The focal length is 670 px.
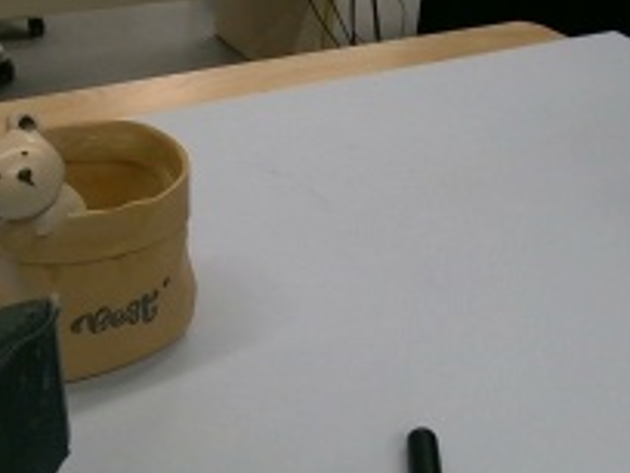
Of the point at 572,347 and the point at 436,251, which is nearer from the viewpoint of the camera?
the point at 572,347

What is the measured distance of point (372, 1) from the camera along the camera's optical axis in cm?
199.3

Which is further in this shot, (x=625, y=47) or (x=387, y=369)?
(x=625, y=47)

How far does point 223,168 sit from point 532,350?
0.671 ft

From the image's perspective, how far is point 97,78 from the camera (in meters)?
1.893

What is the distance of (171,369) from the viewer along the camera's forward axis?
269 millimetres

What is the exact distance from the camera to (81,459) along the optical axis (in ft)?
0.754

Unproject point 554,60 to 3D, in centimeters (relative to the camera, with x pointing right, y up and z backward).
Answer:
(20.8, 15.2, -60.7)

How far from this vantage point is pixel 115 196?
28.4 centimetres

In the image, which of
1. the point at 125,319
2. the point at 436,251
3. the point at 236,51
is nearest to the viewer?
the point at 125,319

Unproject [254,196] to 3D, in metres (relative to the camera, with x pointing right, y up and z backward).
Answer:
(-0.035, 0.022, -0.381)

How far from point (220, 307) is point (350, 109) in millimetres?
229

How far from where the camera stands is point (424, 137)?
1.516 feet

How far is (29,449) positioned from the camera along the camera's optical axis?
0.081 m

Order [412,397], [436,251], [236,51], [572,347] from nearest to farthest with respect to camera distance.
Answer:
[412,397]
[572,347]
[436,251]
[236,51]

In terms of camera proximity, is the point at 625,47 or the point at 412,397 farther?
the point at 625,47

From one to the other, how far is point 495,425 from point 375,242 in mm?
123

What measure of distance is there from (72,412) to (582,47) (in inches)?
22.62

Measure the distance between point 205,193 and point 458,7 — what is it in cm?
134.7

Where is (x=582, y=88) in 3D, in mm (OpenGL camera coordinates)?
(215, 119, -561)

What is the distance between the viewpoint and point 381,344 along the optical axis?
295mm

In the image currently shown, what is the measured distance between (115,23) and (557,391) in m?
2.248

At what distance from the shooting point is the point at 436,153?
44.5 cm
